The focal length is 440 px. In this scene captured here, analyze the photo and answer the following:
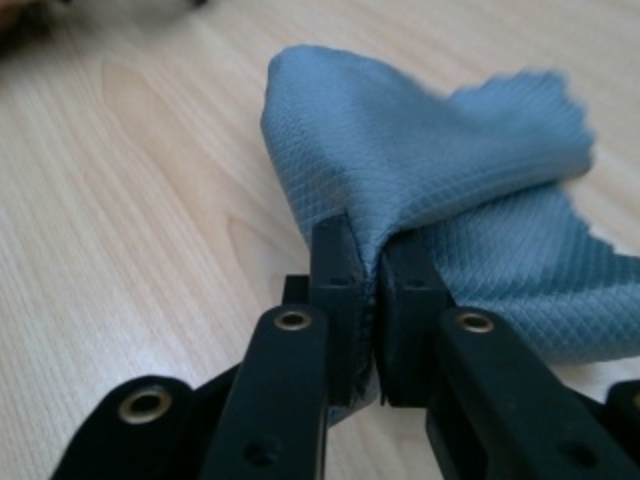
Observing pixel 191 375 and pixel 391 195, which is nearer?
pixel 391 195

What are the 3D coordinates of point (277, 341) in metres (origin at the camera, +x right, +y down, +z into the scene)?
(-0.006, 0.015, 0.064)

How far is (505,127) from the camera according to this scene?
0.544 ft

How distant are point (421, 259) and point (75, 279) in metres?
0.134

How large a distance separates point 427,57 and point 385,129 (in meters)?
0.090

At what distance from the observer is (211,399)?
63 millimetres

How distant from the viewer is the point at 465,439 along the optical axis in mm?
63

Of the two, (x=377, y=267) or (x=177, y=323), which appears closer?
(x=377, y=267)

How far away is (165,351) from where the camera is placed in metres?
0.144

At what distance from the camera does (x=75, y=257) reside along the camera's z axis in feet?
0.543

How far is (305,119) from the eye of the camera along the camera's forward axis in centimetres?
12.7

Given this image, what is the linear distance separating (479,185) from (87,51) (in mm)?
214

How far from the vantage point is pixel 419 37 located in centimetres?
20.4

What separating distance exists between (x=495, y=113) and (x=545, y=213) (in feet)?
0.171

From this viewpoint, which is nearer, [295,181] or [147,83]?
[295,181]

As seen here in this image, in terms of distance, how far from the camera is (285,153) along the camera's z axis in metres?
0.125

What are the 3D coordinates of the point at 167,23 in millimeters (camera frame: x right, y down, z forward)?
(-82, -116, 231)
